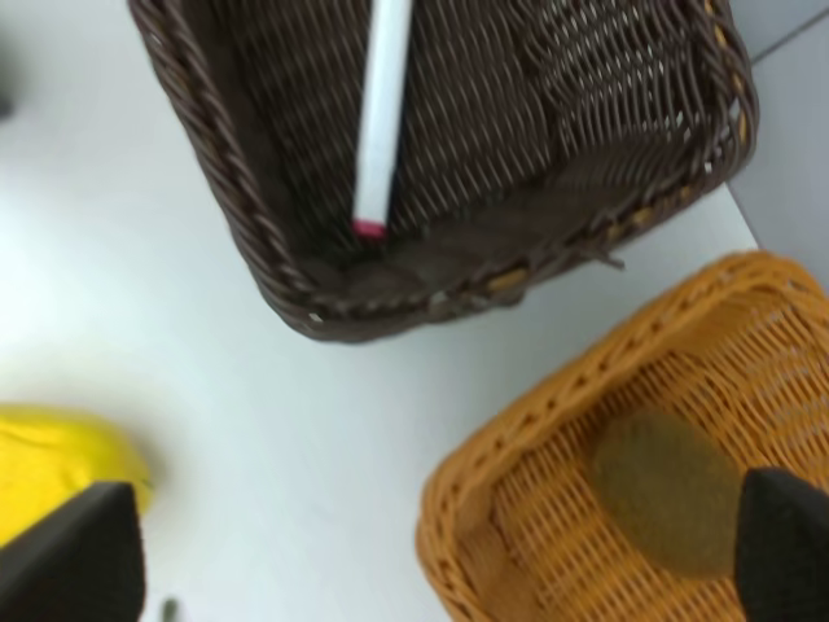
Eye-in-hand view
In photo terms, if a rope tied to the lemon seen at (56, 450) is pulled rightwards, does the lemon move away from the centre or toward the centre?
toward the centre
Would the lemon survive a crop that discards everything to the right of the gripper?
yes
